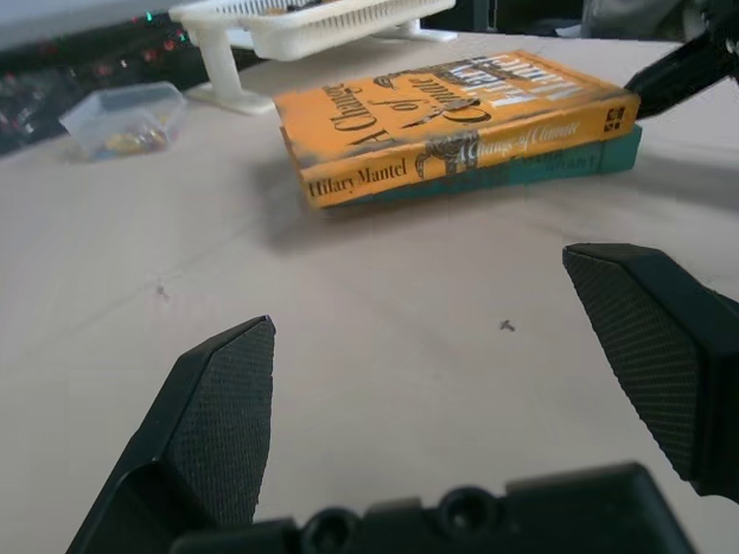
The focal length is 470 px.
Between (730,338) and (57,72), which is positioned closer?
(730,338)

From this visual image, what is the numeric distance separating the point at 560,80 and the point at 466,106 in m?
0.079

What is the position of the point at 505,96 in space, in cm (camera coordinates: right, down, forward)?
(9.8, -13.0, 33.4)

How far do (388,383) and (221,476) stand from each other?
0.135 m

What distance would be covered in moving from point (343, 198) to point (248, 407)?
0.718ft

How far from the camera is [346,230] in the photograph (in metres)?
0.305

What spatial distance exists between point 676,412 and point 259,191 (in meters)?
0.337

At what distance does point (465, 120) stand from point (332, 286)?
144 mm

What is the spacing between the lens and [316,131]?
0.331m

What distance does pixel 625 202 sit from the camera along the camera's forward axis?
31.5 cm

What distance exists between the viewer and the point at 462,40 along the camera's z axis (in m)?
0.677

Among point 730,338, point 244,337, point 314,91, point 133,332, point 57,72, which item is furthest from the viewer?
point 57,72

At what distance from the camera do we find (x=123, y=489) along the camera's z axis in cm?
6.1

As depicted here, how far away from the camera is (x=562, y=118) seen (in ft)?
0.974

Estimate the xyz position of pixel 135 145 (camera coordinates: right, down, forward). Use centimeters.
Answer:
(-23.2, -13.1, 46.4)

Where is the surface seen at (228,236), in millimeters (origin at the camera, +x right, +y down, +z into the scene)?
(-96, -28, 320)

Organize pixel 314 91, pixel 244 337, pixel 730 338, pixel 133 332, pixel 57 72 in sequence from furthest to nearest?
pixel 57 72 > pixel 314 91 > pixel 133 332 > pixel 244 337 > pixel 730 338

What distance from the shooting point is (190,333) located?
251 millimetres

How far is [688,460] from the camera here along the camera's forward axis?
0.225ft

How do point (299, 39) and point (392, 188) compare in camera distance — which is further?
point (299, 39)

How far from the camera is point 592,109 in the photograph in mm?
299

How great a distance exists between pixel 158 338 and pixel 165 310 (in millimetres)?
23

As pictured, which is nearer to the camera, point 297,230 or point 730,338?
point 730,338
